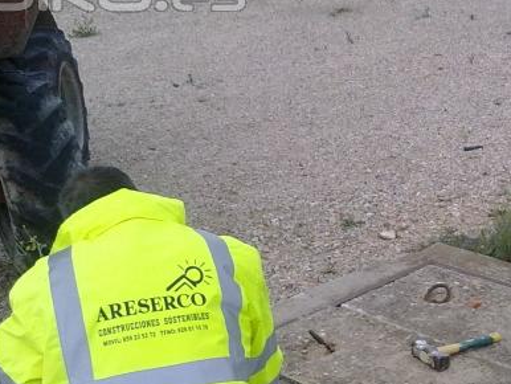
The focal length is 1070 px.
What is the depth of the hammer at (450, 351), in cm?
383.2
